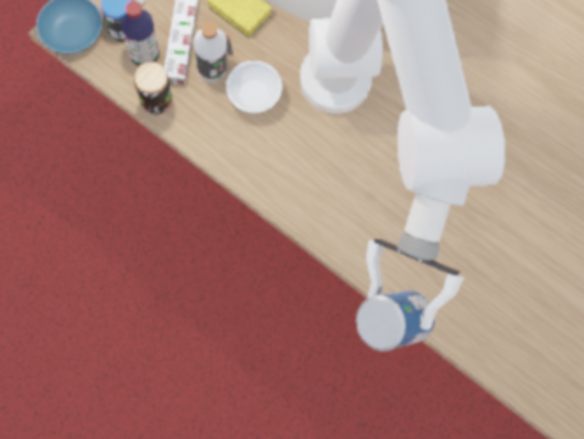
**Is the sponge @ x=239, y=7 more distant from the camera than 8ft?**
nope

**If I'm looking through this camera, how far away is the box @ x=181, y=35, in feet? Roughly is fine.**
approximately 5ft

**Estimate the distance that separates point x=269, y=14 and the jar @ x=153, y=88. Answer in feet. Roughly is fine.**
approximately 1ft

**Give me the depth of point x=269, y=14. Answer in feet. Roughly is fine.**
approximately 5ft

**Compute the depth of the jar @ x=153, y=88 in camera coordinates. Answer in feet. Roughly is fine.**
approximately 5ft

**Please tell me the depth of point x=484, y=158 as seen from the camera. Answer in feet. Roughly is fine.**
approximately 4ft

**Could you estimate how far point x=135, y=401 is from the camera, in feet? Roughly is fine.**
approximately 7ft

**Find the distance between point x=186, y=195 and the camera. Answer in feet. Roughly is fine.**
approximately 8ft

